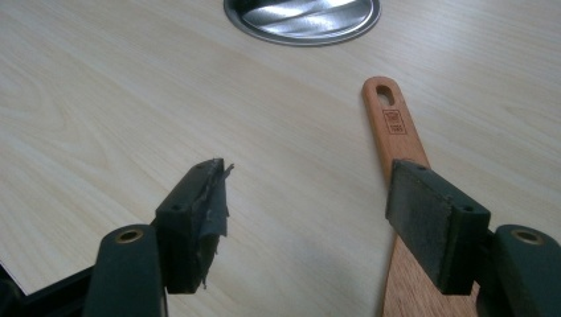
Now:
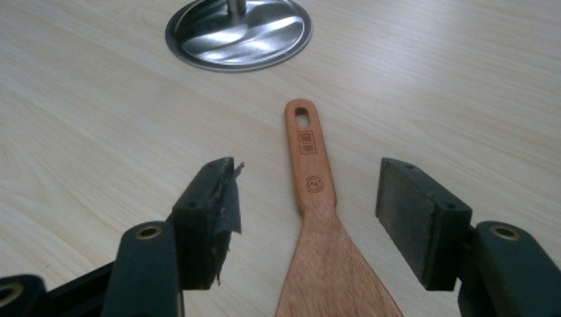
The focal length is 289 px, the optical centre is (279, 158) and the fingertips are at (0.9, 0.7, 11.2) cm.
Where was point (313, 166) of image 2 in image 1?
[405, 148]
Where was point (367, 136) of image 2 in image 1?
[456, 121]
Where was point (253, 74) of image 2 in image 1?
[322, 50]
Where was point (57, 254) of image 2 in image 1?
[118, 221]
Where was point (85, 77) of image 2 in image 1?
[141, 43]
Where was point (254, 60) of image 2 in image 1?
[322, 35]
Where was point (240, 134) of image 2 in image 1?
[314, 110]
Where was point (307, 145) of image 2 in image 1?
[395, 125]
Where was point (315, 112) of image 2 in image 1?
[399, 92]
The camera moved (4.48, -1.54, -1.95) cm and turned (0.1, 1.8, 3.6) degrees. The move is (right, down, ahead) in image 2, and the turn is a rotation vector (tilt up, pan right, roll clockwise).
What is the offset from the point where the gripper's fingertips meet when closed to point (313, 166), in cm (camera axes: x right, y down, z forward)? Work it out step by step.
Same point in image 1: (405, 148)
Lens distortion: small
With the camera's turn undone = (405, 148) rotated by (-0.1, -1.8, -3.6) degrees = (393, 141)
Parallax in x = 393 - 313 = 80 px
Pixels from centre = 393 - 279 = 114 px
Depth = (focal length · move right - pixels from centre · move ahead) / parallax = (289 · 4.48 - 114 · (-1.95)) / 80 = (1294.72 - (-222.3)) / 80 = 1517.02 / 80 = 19.0 cm
Right of the camera = (x - centre x) · depth / focal length = (313 - 279) · 19.0 / 289 = 2.2 cm
Down from the camera = (y - centre y) · depth / focal length = (166 - 158) · 19.0 / 289 = 0.5 cm
Offset = (right, down, depth) - fingertips = (2.2, 0.5, 19.0) - (0.9, 0.7, 11.2) = (1.3, -0.2, 7.8) cm
Would closing now pinch that exact spot? no
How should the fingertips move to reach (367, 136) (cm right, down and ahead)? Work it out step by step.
Same point in image 1: (456, 121)
Lens distortion: small
With the camera's turn undone = (456, 121) rotated by (-0.1, -1.8, -3.6) degrees = (441, 112)
Parallax in x = 441 - 367 = 74 px
Pixels from centre = 441 - 279 = 162 px
Depth = (focal length · move right - pixels from centre · move ahead) / parallax = (289 · 4.48 - 162 · (-1.95)) / 74 = (1294.72 - (-315.9)) / 74 = 1610.62 / 74 = 21.8 cm
Right of the camera = (x - centre x) · depth / focal length = (367 - 279) · 21.8 / 289 = 6.6 cm
Down from the camera = (y - centre y) · depth / focal length = (136 - 158) · 21.8 / 289 = -1.7 cm
Offset = (right, down, depth) - fingertips = (6.6, -1.7, 21.8) - (0.9, 0.7, 11.2) = (5.7, -2.4, 10.6) cm
Would closing now pinch that exact spot? no
